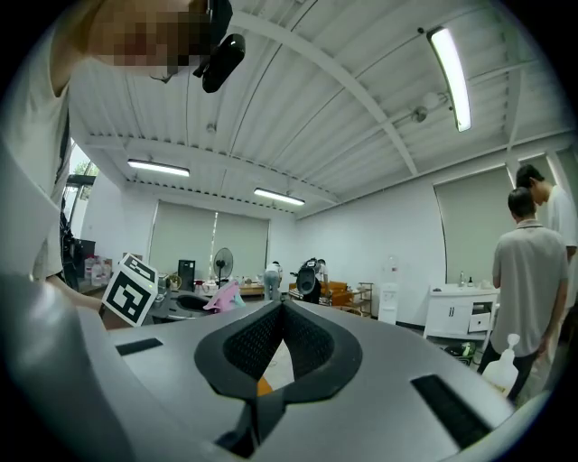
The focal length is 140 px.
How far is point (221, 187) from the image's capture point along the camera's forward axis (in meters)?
2.988

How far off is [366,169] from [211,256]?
4.132 m

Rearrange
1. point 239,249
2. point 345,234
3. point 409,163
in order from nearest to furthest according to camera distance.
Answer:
point 409,163, point 345,234, point 239,249

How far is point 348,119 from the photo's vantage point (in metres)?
1.261

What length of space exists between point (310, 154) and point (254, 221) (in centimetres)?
272.3

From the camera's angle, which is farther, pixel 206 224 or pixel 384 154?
pixel 206 224

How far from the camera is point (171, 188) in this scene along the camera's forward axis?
282.0 centimetres

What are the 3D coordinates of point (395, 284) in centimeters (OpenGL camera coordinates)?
(170.4, -85.3, -178.0)

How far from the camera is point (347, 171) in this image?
229.6 centimetres

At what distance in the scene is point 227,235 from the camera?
367.6 centimetres

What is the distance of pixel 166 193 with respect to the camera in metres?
2.783

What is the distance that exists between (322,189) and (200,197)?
3.160 m

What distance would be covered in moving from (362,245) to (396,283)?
110.0 centimetres

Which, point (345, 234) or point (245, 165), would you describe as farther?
point (345, 234)

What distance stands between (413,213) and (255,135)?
2889mm

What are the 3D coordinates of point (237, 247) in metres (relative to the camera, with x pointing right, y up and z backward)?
(-1.491, -0.466, -3.775)

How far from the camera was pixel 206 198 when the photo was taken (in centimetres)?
333.1

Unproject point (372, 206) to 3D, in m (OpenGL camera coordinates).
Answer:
(1.809, 0.550, -2.652)

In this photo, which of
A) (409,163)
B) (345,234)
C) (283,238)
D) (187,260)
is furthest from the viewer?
(283,238)

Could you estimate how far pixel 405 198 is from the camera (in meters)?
2.072

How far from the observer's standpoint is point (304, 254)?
14.049 feet

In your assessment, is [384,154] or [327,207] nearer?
[384,154]

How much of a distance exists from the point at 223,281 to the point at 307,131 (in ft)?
12.406
